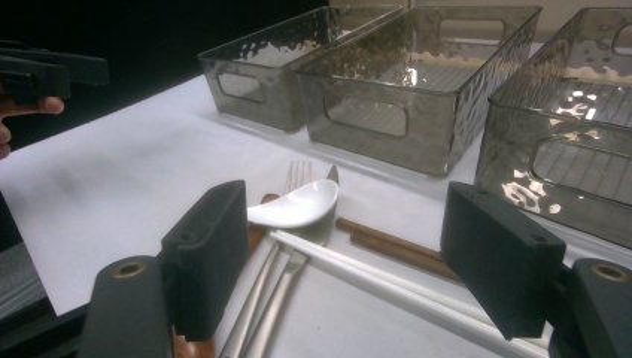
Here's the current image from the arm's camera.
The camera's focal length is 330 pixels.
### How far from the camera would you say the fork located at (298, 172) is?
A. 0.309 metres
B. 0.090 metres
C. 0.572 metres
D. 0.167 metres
A

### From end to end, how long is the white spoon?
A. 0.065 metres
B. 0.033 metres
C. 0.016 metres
A

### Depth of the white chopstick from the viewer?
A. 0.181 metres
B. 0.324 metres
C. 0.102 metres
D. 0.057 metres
A

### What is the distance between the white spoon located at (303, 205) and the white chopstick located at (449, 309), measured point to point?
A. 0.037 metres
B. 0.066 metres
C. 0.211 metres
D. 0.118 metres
D

